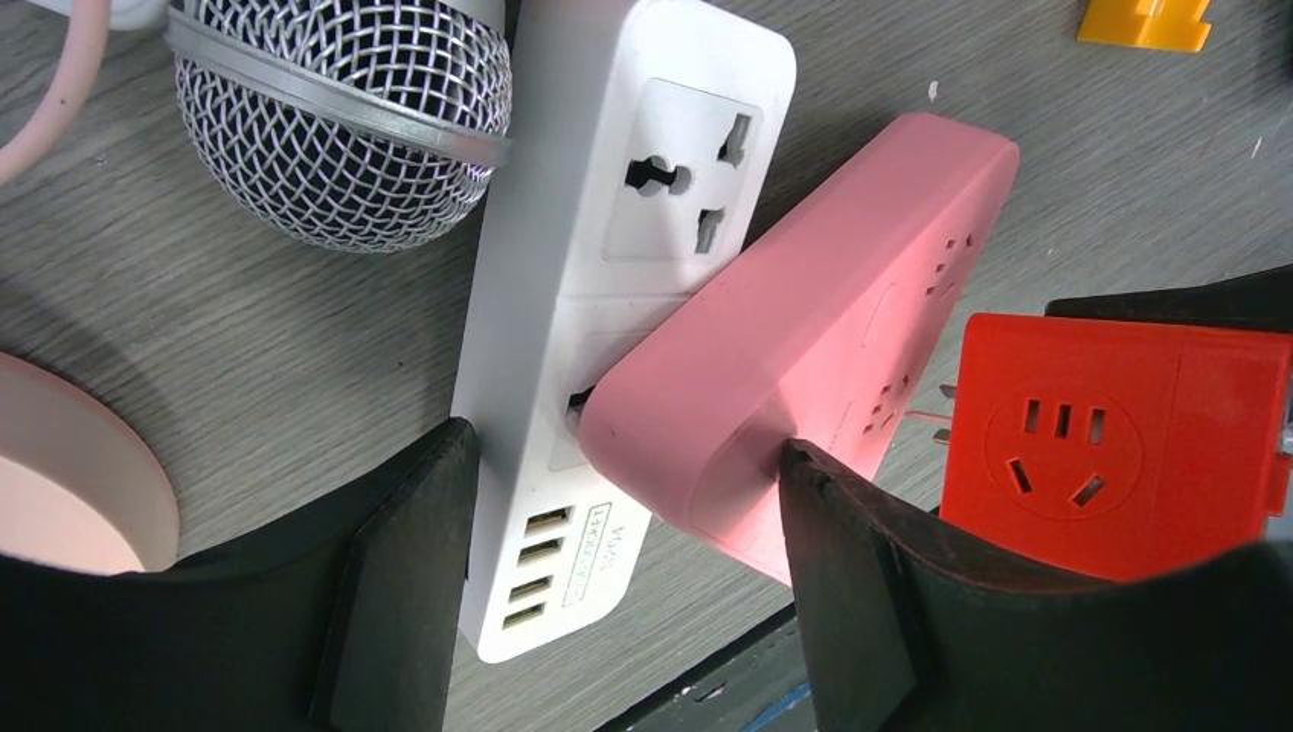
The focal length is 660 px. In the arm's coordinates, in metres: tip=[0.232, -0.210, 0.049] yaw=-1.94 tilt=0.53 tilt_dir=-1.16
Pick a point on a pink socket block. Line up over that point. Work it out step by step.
Pink socket block: pixel (787, 357)
Spot straight below the gripper: (632, 448)
Gap right in the image: about 0.027 m
Gap up in the image: about 0.027 m
Image right, in the arm's axes = (cos(yaw), sin(yaw)) = (cos(-1.94), sin(-1.94)) = (-0.361, -0.933)
Image up, in the arm's axes = (-sin(yaw), cos(yaw)) = (0.933, -0.361)
Move = gap right * image right + gap up * image up = 0.027 * (-0.361, -0.933) + 0.027 * (0.933, -0.361) = (0.015, -0.035) m
New position = tip + move = (0.232, -0.210) + (0.015, -0.035) = (0.247, -0.245) m
Distance to move = sqrt(0.015^2 + (-0.035)^2) = 0.038 m
Lined up to begin with (within 0.02 m)? 0.038 >= 0.02, so no
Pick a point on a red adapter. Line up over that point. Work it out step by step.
Red adapter: pixel (1119, 464)
Spot straight below the gripper: (632, 448)
Gap right in the image: about 0.090 m
Gap up in the image: about 0.005 m, ignoring height (the point only appears below the landing spot because of the viewpoint)
Image right, in the arm's axes = (cos(yaw), sin(yaw)) = (cos(-1.94), sin(-1.94)) = (-0.361, -0.933)
Image up, in the arm's axes = (-sin(yaw), cos(yaw)) = (0.933, -0.361)
Move = gap right * image right + gap up * image up = 0.090 * (-0.361, -0.933) + 0.005 * (0.933, -0.361) = (-0.028, -0.086) m
New position = tip + move = (0.232, -0.210) + (-0.028, -0.086) = (0.204, -0.296) m
Distance to move = sqrt((-0.028)^2 + (-0.086)^2) = 0.090 m
Lined up to begin with (within 0.02 m)? 0.090 >= 0.02, so no
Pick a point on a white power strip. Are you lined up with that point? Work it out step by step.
White power strip: pixel (653, 77)
Spot straight below the gripper: (632, 448)
Gap right in the image: about 0.005 m
Gap up in the image: about 0.077 m
Image right, in the arm's axes = (cos(yaw), sin(yaw)) = (cos(-1.94), sin(-1.94)) = (-0.361, -0.933)
Image up, in the arm's axes = (-sin(yaw), cos(yaw)) = (0.933, -0.361)
Move = gap right * image right + gap up * image up = 0.005 * (-0.361, -0.933) + 0.077 * (0.933, -0.361) = (0.070, -0.032) m
New position = tip + move = (0.232, -0.210) + (0.070, -0.032) = (0.302, -0.242) m
Distance to move = sqrt(0.070^2 + (-0.032)^2) = 0.077 m
Lined up (within 0.02 m)? 0.077 >= 0.02, so no
